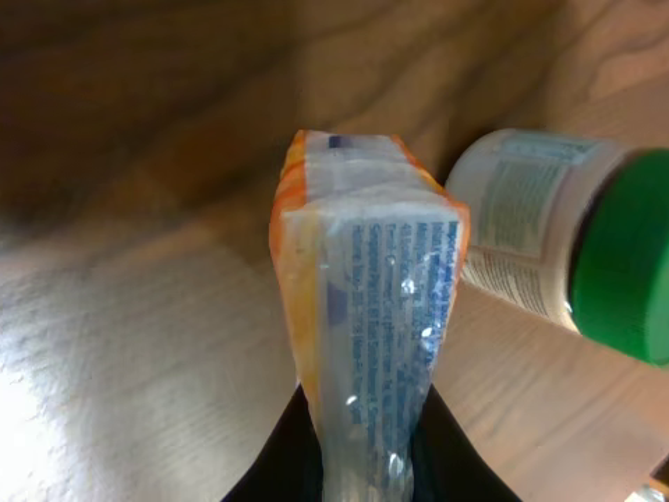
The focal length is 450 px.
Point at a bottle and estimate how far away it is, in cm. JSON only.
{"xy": [612, 222], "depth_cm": 12.7}
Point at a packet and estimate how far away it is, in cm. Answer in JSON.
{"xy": [367, 222], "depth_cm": 5.8}
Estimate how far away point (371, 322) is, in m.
0.062
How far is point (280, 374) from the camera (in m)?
0.164
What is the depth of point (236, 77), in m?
0.125
